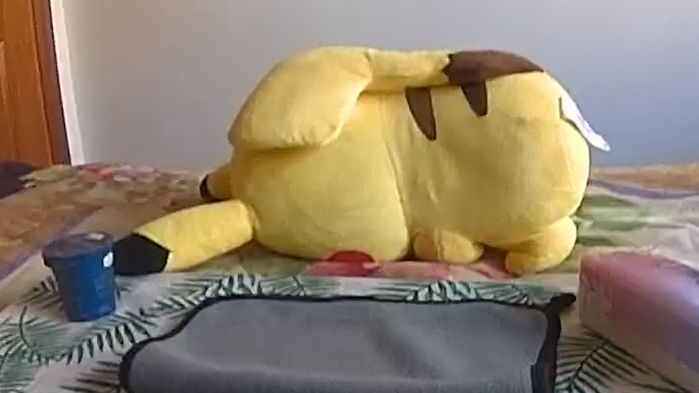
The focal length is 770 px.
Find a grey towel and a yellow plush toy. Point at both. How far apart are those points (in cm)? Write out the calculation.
Grey towel: pixel (322, 374), depth ≈ 49.7 cm
Yellow plush toy: pixel (442, 155), depth ≈ 75.7 cm
Difference in the image plane ≈ 21.2 cm
Depth difference = 75.7 − 49.7 = 26.0 cm
Total distance = √(difference in the image plane² + depth difference²) = √(21.2² + 26.0²) = 33.5 cm
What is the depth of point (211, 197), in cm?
99.1
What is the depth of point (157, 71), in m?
1.876
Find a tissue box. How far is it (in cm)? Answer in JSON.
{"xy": [695, 314], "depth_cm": 48.0}
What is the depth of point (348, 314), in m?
0.610
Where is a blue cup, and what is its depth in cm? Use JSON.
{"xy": [80, 259], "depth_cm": 61.1}
